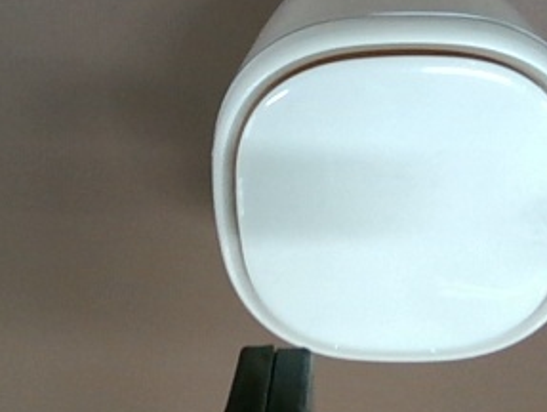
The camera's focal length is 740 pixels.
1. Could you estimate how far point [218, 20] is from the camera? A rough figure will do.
37 centimetres
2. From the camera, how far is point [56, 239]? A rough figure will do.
45 centimetres
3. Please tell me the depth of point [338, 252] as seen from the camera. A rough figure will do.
26 centimetres
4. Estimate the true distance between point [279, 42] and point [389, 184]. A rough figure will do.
6 centimetres
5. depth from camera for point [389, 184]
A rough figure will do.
24 centimetres
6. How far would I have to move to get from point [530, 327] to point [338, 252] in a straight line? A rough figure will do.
8 centimetres
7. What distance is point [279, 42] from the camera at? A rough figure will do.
24 centimetres
